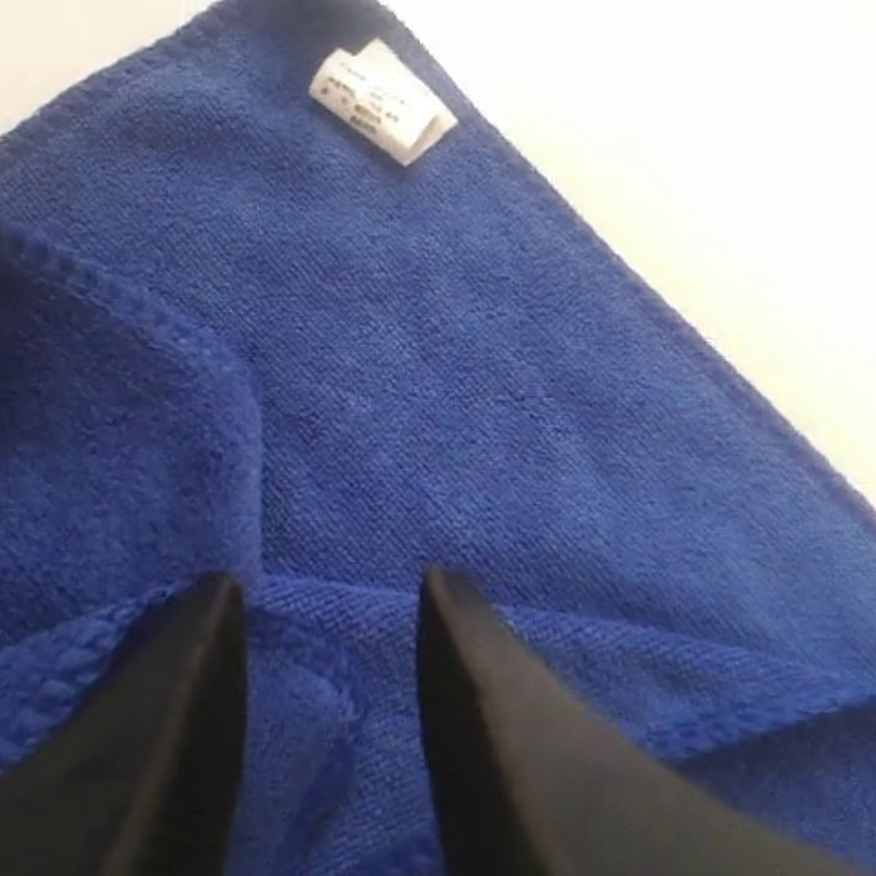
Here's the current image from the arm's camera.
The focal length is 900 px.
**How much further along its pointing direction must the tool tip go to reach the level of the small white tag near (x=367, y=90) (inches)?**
3.8 inches

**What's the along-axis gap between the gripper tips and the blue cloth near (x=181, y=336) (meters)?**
0.047 meters

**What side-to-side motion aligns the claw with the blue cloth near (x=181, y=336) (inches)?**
1.0 inches left

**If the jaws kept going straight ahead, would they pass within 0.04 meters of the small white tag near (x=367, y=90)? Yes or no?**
no

